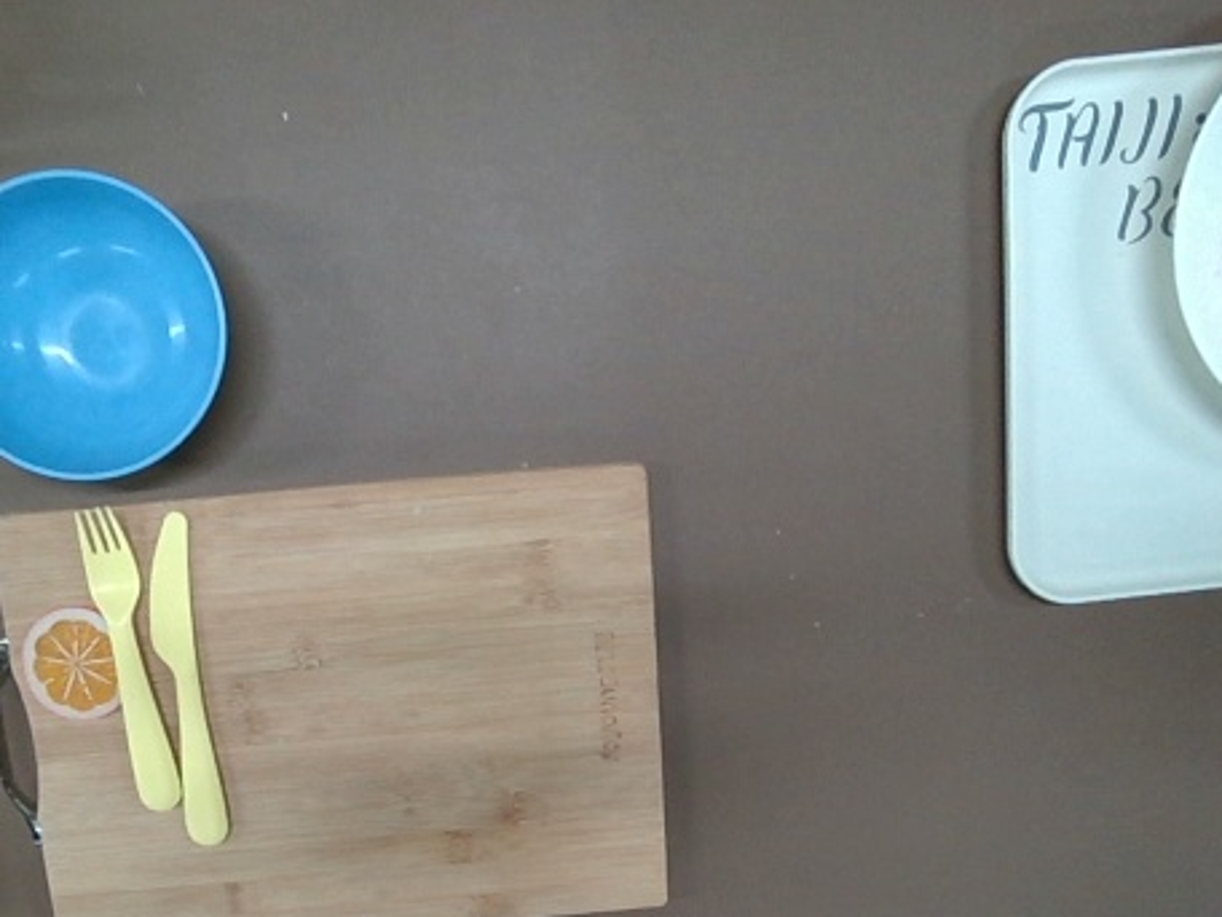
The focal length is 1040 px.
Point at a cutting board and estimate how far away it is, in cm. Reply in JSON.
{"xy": [419, 703], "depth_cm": 53.8}
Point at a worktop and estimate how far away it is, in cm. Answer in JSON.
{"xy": [690, 274], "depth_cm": 51.7}
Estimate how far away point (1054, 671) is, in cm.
55.5
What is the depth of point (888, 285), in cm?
52.0
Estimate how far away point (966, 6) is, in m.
0.498
